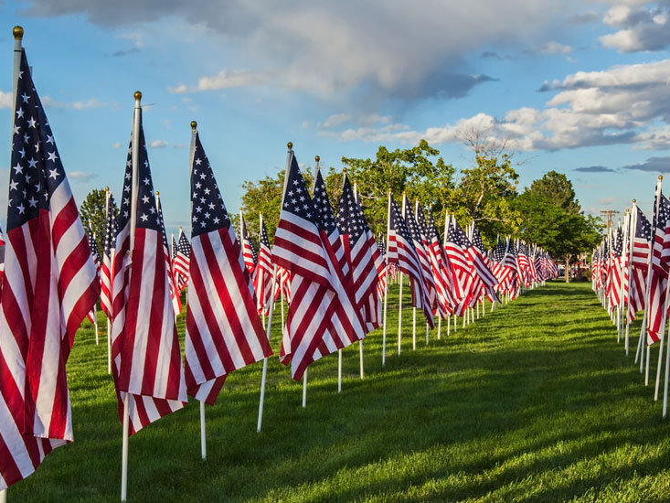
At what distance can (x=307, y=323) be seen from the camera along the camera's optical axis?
12853 mm

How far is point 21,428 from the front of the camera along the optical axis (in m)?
6.63

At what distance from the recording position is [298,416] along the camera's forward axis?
12748mm

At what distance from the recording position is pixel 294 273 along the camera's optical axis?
1266 cm

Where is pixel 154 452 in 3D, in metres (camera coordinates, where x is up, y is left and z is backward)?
(-2.38, 2.14, -10.45)

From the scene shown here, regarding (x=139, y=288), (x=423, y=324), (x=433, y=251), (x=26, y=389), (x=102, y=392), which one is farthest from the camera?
(x=423, y=324)

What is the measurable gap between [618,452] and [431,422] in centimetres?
278

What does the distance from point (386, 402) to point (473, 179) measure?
107 feet

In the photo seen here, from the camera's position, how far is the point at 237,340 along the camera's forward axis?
10005mm

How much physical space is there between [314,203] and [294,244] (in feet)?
4.33

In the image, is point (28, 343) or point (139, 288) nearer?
point (28, 343)

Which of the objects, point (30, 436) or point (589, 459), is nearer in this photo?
point (30, 436)

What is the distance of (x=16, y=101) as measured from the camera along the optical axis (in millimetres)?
6726

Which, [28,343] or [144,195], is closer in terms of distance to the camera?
[28,343]

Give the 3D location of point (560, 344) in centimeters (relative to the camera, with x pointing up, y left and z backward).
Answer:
(-245, -595, -2354)

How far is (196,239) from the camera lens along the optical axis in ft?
31.6

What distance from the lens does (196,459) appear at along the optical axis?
10.1 m

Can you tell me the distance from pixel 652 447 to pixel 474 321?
21913mm

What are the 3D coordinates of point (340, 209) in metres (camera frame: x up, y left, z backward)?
(0.76, -0.10, -16.16)

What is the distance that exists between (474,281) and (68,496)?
1817 centimetres

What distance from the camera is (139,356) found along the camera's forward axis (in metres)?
8.63

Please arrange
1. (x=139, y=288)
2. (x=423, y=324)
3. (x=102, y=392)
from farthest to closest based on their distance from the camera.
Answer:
(x=423, y=324) → (x=102, y=392) → (x=139, y=288)

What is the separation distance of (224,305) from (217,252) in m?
0.61
